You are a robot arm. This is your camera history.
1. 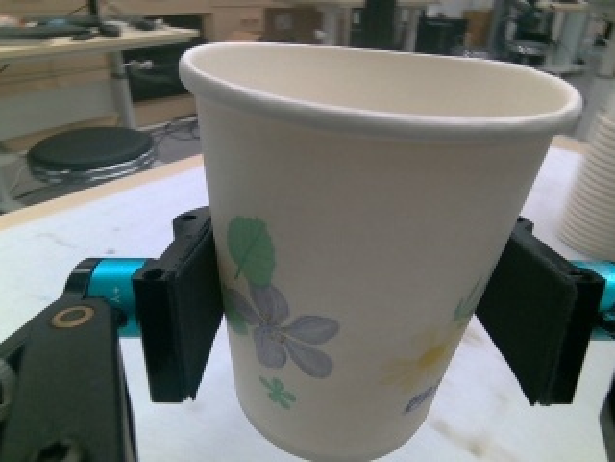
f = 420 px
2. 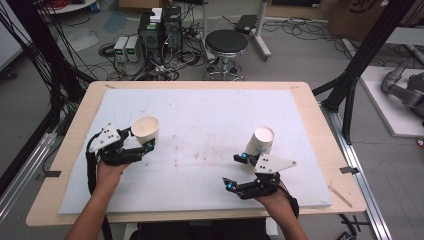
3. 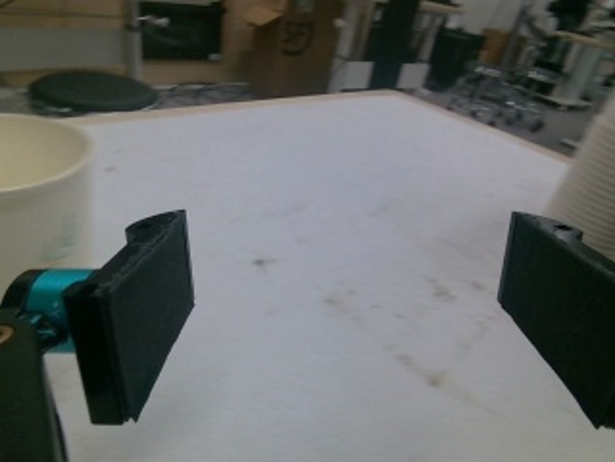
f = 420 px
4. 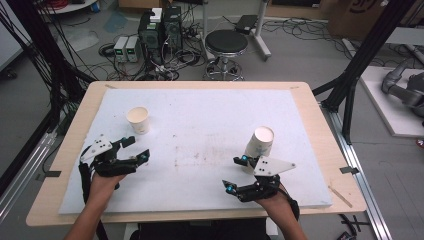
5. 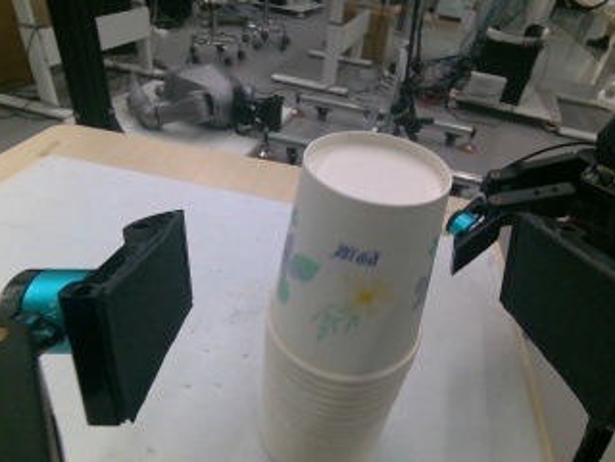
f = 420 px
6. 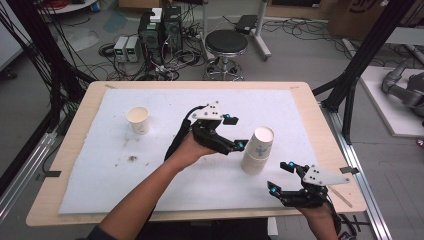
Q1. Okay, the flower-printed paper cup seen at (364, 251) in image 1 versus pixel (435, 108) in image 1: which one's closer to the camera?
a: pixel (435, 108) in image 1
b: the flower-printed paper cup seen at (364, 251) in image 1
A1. b

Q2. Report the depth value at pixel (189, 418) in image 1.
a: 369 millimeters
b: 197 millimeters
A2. b

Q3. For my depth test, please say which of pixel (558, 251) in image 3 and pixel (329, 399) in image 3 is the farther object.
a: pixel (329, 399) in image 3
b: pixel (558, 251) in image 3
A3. a

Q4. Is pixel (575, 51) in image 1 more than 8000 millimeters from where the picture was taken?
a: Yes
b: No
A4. b

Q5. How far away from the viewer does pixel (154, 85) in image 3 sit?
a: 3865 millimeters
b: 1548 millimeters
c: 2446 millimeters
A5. c

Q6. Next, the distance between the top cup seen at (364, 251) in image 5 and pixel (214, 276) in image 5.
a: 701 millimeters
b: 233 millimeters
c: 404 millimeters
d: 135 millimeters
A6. b

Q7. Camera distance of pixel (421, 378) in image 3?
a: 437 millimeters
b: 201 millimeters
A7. b

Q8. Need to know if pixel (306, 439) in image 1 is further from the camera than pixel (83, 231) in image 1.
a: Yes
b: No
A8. b

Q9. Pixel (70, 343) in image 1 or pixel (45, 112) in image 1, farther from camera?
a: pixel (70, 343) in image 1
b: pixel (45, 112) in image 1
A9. b

